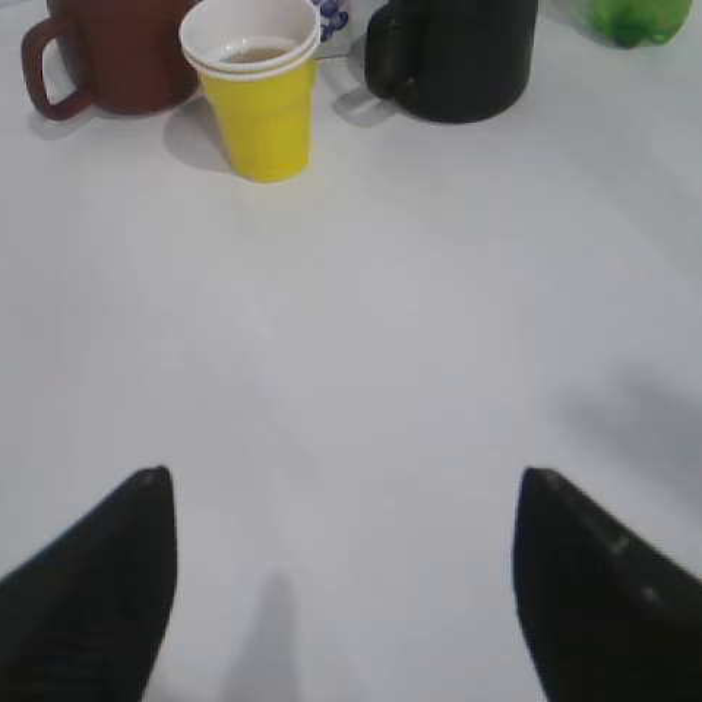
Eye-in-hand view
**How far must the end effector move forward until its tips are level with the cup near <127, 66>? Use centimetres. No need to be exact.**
Still 35 cm.

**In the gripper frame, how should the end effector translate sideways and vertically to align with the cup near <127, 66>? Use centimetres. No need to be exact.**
You'd move 12 cm to the left and 7 cm up.

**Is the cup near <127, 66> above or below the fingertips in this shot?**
In the shot, the cup near <127, 66> is above the fingertips.

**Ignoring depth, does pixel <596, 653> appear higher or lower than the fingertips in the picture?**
In the picture, pixel <596, 653> appears lower than the fingertips.

